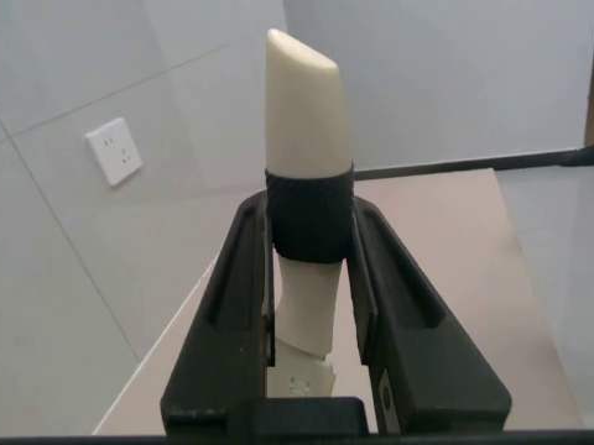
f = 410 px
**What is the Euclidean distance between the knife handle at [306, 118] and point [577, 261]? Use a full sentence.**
The real-world distance between the knife handle at [306, 118] and point [577, 261] is approximately 1804 mm.

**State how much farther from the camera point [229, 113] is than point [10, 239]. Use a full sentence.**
In this image, point [229, 113] is behind point [10, 239] by roughly 544 mm.

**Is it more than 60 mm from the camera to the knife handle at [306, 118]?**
Yep

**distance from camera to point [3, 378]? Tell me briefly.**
By my estimate, point [3, 378] is 430 mm from the camera.

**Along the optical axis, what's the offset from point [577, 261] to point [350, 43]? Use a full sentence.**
Relative to the camera, point [350, 43] is deeper than point [577, 261] by 427 mm.

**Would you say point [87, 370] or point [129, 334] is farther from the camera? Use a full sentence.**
Of point [87, 370] and point [129, 334], the one sitting further away is point [129, 334].

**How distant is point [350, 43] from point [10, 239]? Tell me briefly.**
As the crow flies, point [10, 239] to point [350, 43] is 1865 mm.

